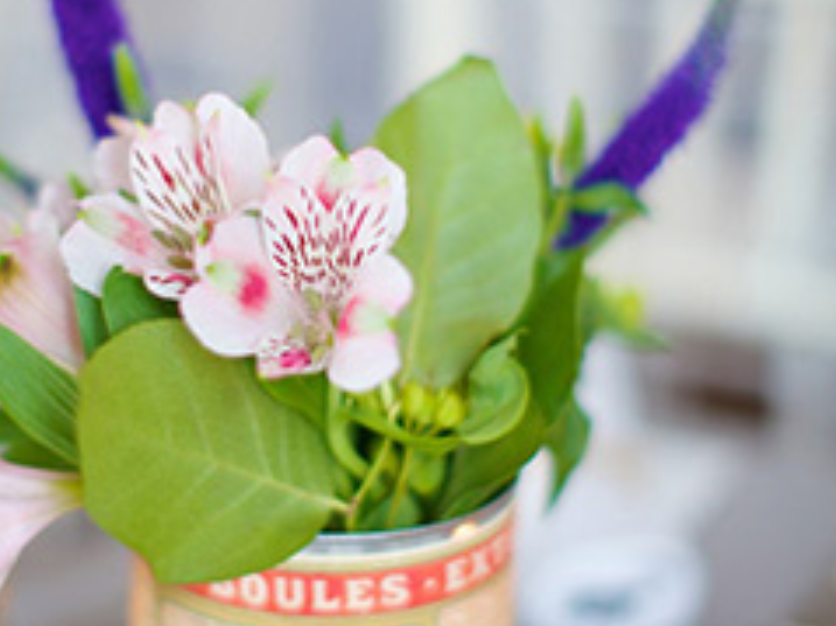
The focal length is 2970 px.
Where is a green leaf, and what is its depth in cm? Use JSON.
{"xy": [463, 218], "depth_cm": 73.0}
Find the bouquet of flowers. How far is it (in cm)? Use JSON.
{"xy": [267, 309], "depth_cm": 68.6}
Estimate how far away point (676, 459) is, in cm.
105.3
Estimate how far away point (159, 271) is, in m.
0.697
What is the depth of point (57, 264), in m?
0.731
